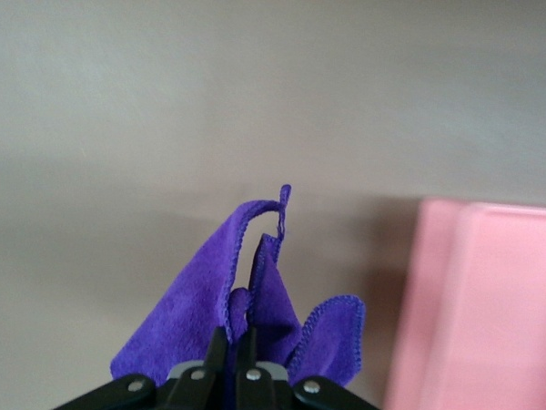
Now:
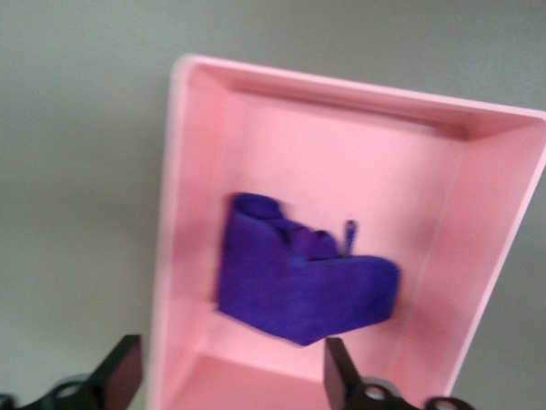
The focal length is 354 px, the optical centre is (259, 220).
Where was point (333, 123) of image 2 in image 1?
[516, 220]
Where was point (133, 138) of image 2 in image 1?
[333, 248]
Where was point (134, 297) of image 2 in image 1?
hidden
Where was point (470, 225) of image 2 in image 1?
out of view
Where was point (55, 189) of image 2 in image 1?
hidden
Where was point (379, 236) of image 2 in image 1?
out of view
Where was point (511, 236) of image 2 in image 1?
out of view
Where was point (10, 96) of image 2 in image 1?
[212, 221]
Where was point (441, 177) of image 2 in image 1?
out of view
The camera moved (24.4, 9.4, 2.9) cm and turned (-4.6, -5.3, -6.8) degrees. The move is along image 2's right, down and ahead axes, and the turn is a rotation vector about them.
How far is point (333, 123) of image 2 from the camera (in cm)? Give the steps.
Same point in image 1: (516, 220)
Lens distortion: small
Corrected for the turn = (516, 220) rotated by (4.6, 5.3, 6.8) degrees = (569, 225)
Disparity in x = 569 - 333 = 236 px
Pixels from centre = 569 - 259 = 310 px
Depth = (focal length * move right - pixels from centre * move ahead) / disparity = (354 * 24.4 - 310 * 2.9) / 236 = (8637.6 - 899) / 236 = 7738.6 / 236 = 32.8 cm
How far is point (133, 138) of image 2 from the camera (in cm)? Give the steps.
Same point in image 1: (333, 248)
Lens distortion: small
Corrected for the turn = (333, 248) rotated by (4.6, 5.3, 6.8) degrees = (365, 231)
Disparity in x = 365 - 133 = 232 px
Pixels from centre = 365 - 259 = 106 px
Depth = (focal length * move right - pixels from centre * move ahead) / disparity = (354 * 24.4 - 106 * 2.9) / 232 = (8637.6 - 307.4) / 232 = 8330.2 / 232 = 35.9 cm
